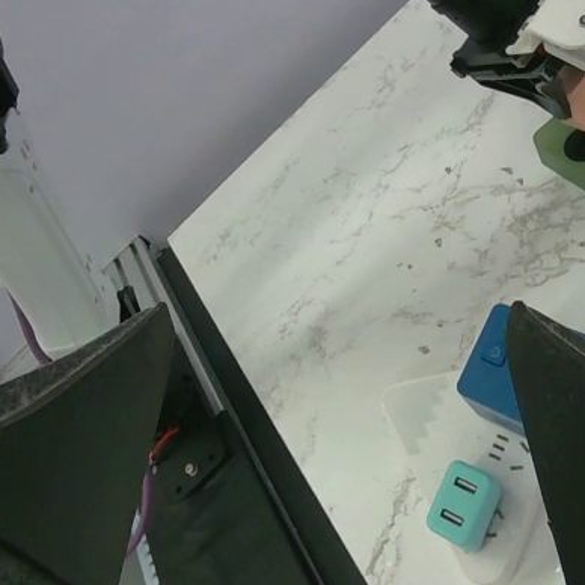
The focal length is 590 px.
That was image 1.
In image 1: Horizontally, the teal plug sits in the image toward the right.
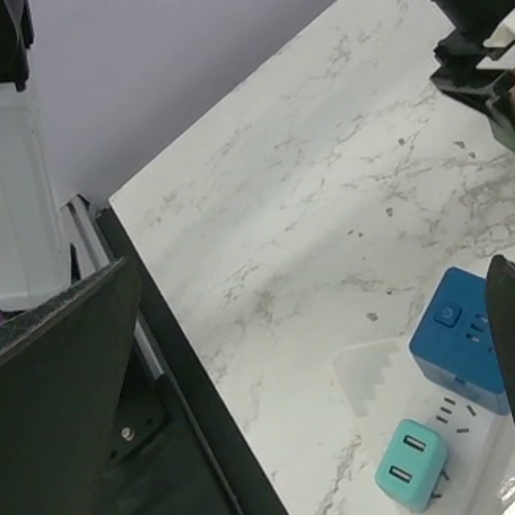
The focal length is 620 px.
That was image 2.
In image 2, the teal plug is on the right.
